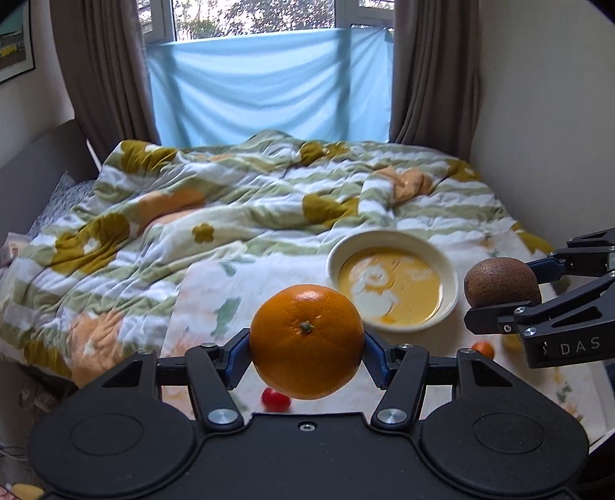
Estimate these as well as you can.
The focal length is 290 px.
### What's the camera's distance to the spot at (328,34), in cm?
Approximately 105.8 centimetres.

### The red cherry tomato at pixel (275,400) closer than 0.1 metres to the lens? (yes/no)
No

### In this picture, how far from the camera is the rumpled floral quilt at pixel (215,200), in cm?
The depth is 89.2 centimetres.

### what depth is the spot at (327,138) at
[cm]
About 145.8 centimetres.

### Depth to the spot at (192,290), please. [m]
Depth: 0.412 metres.

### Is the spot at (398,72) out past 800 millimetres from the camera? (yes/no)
Yes

